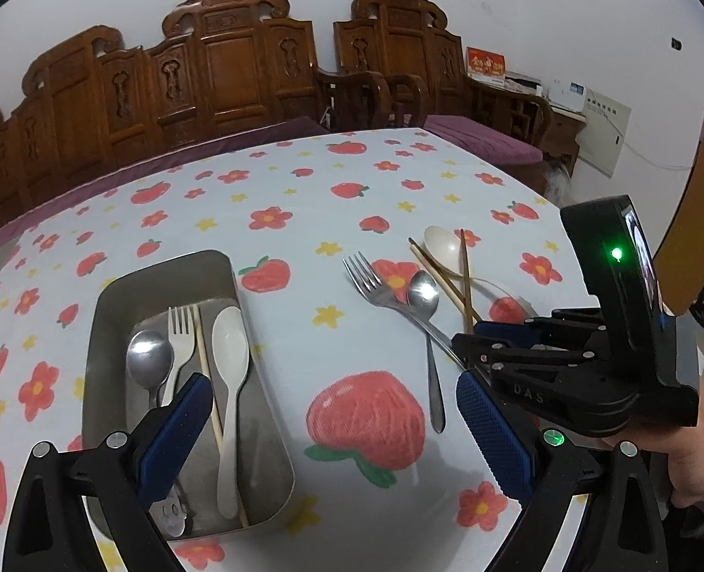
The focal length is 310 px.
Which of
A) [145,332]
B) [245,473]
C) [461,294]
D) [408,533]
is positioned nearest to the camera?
[408,533]

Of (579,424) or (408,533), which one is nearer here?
(579,424)

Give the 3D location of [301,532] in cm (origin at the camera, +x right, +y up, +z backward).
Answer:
(-2.7, -14.3, -13.6)

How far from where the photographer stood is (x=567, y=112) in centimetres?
111.5

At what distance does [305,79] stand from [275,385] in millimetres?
1265

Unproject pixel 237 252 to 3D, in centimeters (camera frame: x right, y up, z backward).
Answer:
(-12.5, 3.6, -32.0)

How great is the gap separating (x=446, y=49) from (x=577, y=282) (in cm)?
150.7

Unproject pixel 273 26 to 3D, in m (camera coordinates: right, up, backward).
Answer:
(-0.301, 1.059, -0.897)

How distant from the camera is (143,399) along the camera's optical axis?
0.187 metres

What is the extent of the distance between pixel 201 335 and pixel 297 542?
175 mm

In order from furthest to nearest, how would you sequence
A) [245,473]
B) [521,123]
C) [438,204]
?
[521,123] → [438,204] → [245,473]

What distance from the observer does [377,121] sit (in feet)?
2.429

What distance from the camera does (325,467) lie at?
0.553 ft

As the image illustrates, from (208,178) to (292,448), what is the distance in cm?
46.7

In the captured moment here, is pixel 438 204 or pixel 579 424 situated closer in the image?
pixel 579 424

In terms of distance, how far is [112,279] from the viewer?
285mm

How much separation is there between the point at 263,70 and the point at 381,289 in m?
1.178

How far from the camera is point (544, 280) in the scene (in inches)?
11.78

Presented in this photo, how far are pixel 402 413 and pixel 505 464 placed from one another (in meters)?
0.131

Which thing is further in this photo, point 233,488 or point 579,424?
point 233,488

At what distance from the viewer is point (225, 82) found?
0.948 metres

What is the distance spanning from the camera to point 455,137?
93.7cm

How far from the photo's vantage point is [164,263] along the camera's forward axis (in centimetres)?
22.3
